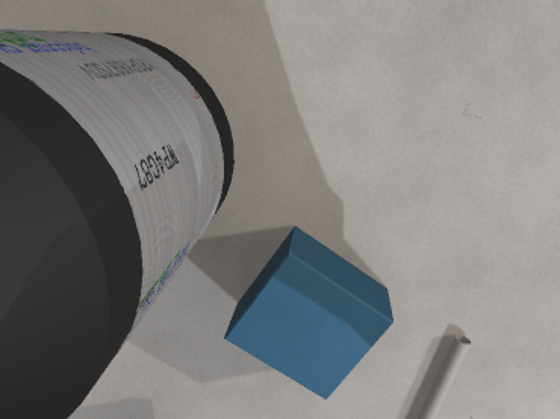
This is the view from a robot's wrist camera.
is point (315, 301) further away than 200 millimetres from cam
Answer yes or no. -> No
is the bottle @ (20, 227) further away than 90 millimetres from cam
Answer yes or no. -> No
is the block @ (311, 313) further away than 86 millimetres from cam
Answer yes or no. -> Yes
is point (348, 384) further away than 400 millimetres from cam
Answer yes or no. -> No
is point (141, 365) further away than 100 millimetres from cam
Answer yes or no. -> Yes
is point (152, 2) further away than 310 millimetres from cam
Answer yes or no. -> No
